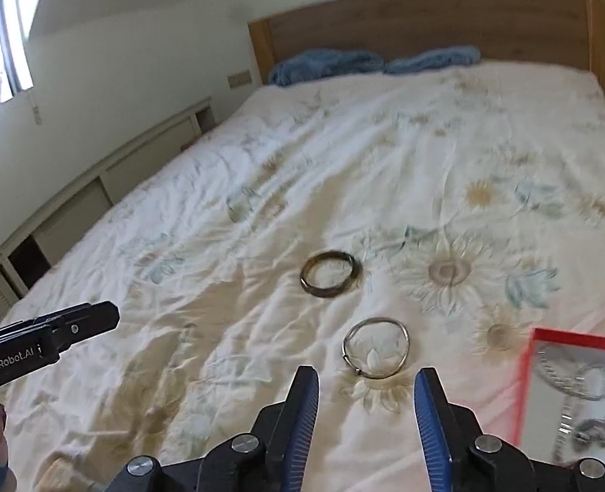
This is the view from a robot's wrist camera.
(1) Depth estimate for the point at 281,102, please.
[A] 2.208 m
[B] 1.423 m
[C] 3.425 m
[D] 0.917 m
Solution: [B] 1.423 m
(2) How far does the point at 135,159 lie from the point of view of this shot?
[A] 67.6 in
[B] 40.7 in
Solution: [A] 67.6 in
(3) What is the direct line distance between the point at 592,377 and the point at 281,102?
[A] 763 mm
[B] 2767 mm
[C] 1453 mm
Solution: [C] 1453 mm
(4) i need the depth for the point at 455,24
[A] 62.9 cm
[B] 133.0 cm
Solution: [B] 133.0 cm
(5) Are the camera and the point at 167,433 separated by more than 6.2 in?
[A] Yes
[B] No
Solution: [A] Yes
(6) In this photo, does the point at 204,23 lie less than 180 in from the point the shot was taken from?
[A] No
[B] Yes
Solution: [B] Yes
